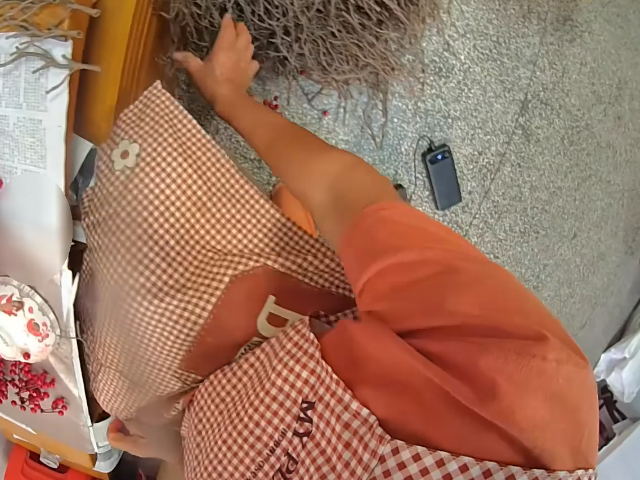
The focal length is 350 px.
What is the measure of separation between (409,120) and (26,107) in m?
0.73

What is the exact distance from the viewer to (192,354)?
356mm

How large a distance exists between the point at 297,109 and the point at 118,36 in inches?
16.46

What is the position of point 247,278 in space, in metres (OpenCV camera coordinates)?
(-0.076, 0.041, 0.359)

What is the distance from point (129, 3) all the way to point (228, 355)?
1.519 feet

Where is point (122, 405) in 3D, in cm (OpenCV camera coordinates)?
(-27.8, 25.9, 41.3)

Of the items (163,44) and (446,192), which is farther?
(446,192)

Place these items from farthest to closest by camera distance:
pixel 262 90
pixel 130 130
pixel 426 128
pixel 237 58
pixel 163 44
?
pixel 426 128 → pixel 262 90 → pixel 163 44 → pixel 237 58 → pixel 130 130

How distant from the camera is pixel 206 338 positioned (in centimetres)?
34.6

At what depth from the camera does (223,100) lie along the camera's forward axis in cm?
40.8

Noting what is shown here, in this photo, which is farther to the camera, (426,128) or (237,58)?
(426,128)

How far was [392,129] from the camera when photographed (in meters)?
0.75

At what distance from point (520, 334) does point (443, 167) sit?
27.07 inches

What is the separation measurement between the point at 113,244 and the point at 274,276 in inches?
7.13

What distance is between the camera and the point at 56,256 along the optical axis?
10.62 inches

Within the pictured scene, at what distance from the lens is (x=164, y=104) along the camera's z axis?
1.238 feet

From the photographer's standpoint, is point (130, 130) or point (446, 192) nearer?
point (130, 130)

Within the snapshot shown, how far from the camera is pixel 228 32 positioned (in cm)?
41.5

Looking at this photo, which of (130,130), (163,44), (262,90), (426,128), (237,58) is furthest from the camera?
(426,128)

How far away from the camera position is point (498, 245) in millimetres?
947

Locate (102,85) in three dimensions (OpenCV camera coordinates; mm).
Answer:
(-293, -212, 373)

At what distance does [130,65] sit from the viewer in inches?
15.42

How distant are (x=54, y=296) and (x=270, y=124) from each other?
322mm
